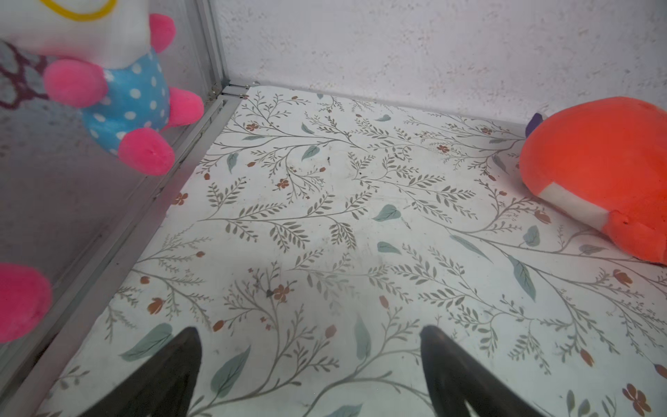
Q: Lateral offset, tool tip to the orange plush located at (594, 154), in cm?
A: right by 23.3 cm
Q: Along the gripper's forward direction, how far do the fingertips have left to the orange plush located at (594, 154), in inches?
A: 5.2 in
